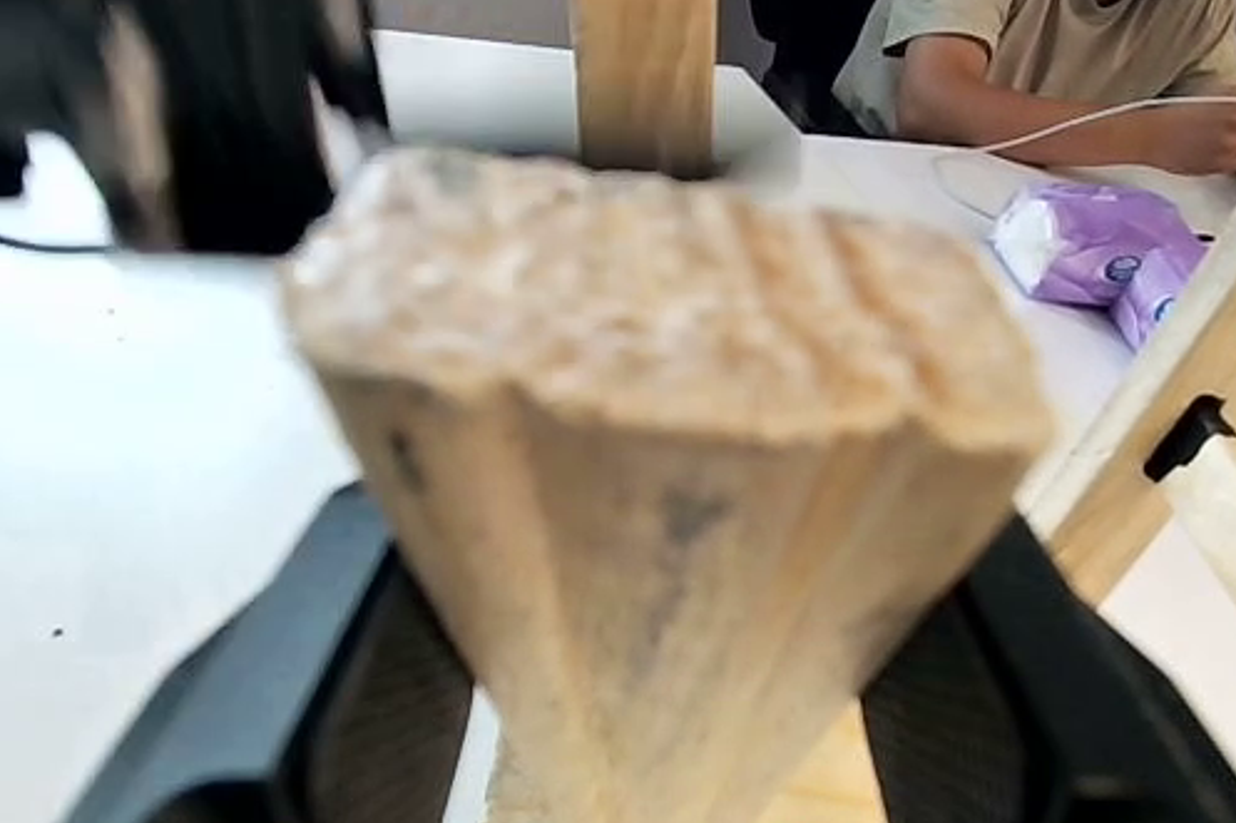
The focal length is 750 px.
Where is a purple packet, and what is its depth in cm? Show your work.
Location: (1070, 242)
Opposite edges: (1020, 282), (1143, 189)
Size in pixels = √((1143 − 1020)² + (282 − 189)²) = 154 px
Real size ≈ 11.3 cm
Depth = focal length × real size / size in pixels = 750 × 11.3 / 154 = 55.0 cm
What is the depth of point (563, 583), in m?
0.06
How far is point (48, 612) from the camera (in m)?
0.27
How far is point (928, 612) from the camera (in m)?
0.07
